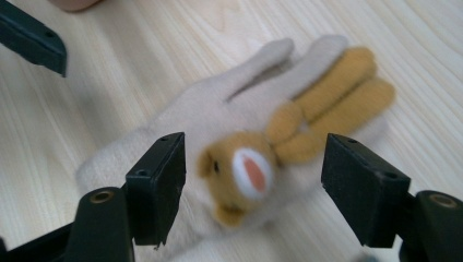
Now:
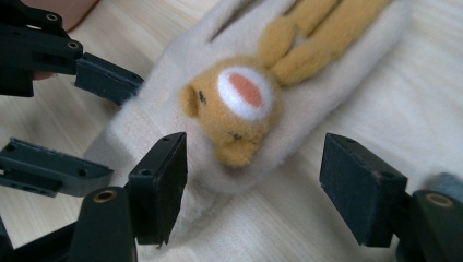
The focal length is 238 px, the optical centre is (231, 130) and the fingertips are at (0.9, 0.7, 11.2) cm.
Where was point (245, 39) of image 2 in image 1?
[258, 111]
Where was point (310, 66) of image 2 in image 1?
[305, 157]
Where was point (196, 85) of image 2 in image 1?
[213, 155]
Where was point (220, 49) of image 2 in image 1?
[235, 114]
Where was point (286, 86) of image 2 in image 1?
[282, 165]
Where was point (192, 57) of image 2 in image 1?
[210, 111]
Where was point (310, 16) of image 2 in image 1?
[314, 108]
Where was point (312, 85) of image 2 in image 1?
[300, 166]
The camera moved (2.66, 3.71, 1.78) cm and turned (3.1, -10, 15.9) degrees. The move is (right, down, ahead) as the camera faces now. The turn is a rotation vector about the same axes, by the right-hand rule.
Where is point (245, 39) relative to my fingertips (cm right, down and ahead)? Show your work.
Match in image 1: (258, 111)
Lens distortion: small
Without the rotation = (258, 111) rotated by (-3.1, 10, -15.9) degrees = (296, 111)
Shift in y = 111 − 39 = 72 px
Pixels from centre = 111 − 130 = -19 px
Depth = (focal length × move down − pixels from centre × move ahead) ÷ shift = (238 × 3.71 − (-19) × 1.78) ÷ 72 = (882.98 − (-33.82)) ÷ 72 = 916.8 ÷ 72 = 12.7 cm
Right of the camera = (x − centre x) × depth ÷ focal length = (245 − 231) × 12.7 ÷ 238 = 0.7 cm
Down from the camera = (y − centre y) × depth ÷ focal length = (39 − 130) × 12.7 ÷ 238 = -4.9 cm
Offset = (right, down, depth) − fingertips = (0.7, -4.9, 12.7) − (0.9, 0.7, 11.2) = (-0.2, -5.6, 1.5) cm
Between the fingers? no
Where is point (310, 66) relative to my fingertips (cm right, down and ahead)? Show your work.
Match in image 1: (305, 157)
Lens distortion: small
Without the rotation = (305, 157) rotated by (-3.1, 10, -15.9) degrees = (361, 143)
Shift in y = 143 − 66 = 77 px
Pixels from centre = 143 − 130 = 13 px
Depth = (focal length × move down − pixels from centre × move ahead) ÷ shift = (238 × 3.71 − 13 × 1.78) ÷ 77 = (882.98 − 23.14) ÷ 77 = 859.84 ÷ 77 = 11.2 cm
Right of the camera = (x − centre x) × depth ÷ focal length = (310 − 231) × 11.2 ÷ 238 = 3.7 cm
Down from the camera = (y − centre y) × depth ÷ focal length = (66 − 130) × 11.2 ÷ 238 = -3.0 cm
Offset = (right, down, depth) − fingertips = (3.7, -3.0, 11.2) − (0.9, 0.7, 11.2) = (2.8, -3.7, 0.0) cm
Between the fingers? no
